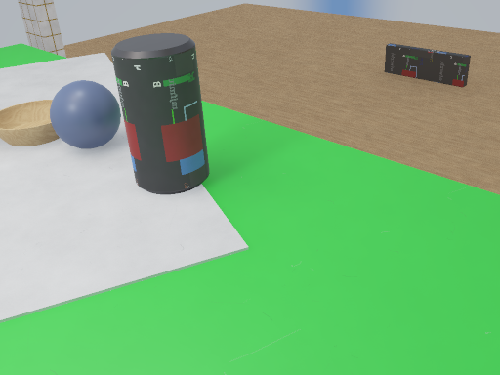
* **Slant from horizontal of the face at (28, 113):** 62°
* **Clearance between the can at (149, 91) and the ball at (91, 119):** 60 mm
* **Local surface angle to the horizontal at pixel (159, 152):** 90°
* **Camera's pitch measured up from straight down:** 61°
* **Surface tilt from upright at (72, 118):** 15°
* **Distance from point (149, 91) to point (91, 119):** 129 mm
